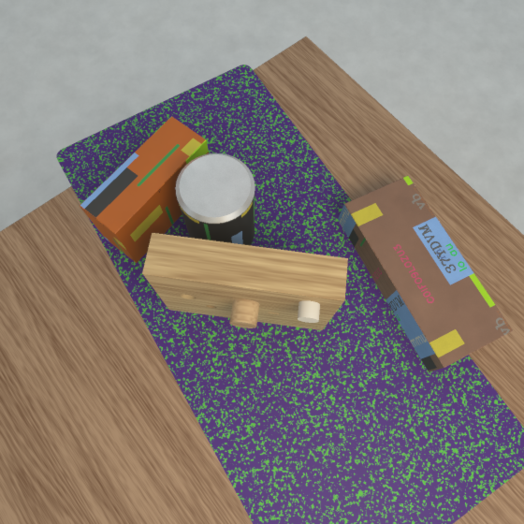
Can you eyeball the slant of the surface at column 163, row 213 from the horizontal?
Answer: 90 deg
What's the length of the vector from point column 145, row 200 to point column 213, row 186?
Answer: 0.07m
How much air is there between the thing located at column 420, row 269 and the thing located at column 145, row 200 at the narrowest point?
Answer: 0.16m
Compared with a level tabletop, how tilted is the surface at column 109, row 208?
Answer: 0 deg
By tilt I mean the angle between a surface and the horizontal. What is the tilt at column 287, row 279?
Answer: 0 deg
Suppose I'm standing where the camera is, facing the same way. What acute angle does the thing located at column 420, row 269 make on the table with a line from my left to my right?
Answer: 64 deg
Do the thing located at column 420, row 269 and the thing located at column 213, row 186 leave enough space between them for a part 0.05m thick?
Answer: yes
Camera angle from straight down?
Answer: 20 deg
